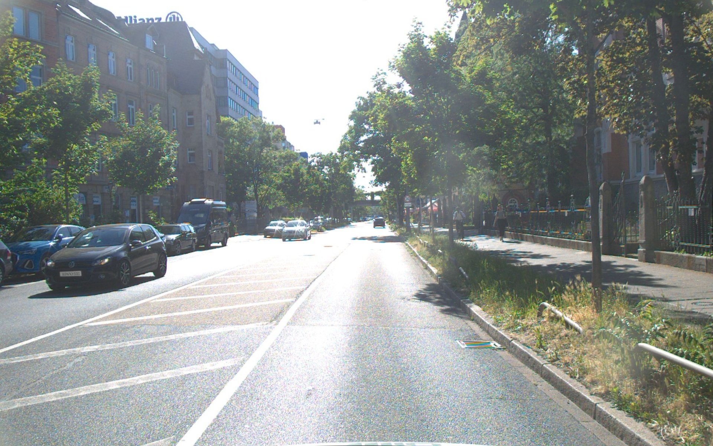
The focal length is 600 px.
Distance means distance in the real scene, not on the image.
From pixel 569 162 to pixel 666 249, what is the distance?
970 inches

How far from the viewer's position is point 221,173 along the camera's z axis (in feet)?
224

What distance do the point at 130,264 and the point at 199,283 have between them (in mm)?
1741

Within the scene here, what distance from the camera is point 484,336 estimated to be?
8406 millimetres

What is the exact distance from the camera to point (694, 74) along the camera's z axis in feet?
39.0

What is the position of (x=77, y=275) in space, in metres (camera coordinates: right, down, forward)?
(-6.62, 1.24, 13.95)

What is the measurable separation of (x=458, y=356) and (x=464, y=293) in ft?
16.5

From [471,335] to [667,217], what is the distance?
25.1 ft

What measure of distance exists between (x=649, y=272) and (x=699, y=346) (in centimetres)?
792

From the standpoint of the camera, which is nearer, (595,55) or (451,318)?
(595,55)

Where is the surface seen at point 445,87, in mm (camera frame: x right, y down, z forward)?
(2525, -3833, 18287)

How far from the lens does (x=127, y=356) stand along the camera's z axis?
6765mm

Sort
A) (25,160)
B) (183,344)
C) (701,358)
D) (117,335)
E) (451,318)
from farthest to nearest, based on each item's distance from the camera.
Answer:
(25,160)
(451,318)
(117,335)
(183,344)
(701,358)

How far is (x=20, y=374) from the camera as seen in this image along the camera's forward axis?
6.04 m

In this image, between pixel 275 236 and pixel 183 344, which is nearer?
pixel 183 344

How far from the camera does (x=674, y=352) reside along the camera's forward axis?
4.48 meters

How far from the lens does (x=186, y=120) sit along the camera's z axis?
60.1 meters

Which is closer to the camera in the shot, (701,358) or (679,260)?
(701,358)

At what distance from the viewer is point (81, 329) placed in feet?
28.2

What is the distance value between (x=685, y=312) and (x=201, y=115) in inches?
2248

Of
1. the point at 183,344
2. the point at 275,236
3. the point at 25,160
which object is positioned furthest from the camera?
the point at 275,236

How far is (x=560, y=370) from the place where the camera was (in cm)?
597

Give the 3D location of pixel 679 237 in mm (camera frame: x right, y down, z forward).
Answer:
(6897, 378, 13063)
